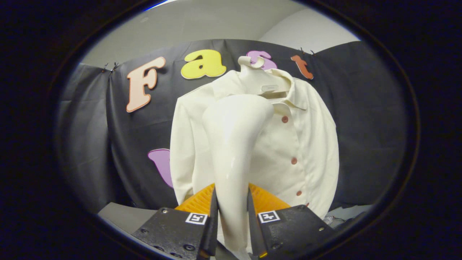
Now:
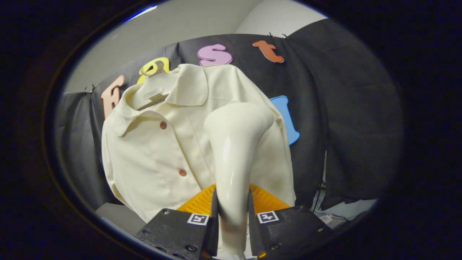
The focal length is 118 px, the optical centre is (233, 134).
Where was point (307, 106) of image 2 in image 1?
hidden
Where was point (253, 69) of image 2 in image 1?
hidden
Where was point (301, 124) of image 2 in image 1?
hidden
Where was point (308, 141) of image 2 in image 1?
hidden
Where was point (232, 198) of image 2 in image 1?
moved
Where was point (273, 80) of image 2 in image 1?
hidden
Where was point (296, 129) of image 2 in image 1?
hidden
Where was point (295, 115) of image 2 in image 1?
hidden
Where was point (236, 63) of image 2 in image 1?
hidden
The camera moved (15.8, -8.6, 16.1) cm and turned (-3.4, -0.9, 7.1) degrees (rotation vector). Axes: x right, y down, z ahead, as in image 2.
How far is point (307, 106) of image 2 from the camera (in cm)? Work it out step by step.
Match in image 1: hidden, so can't triangulate
Depth by eye ≈ 60.3 cm
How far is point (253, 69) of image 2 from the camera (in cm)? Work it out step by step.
Match in image 1: hidden, so can't triangulate
Depth by eye ≈ 62.5 cm
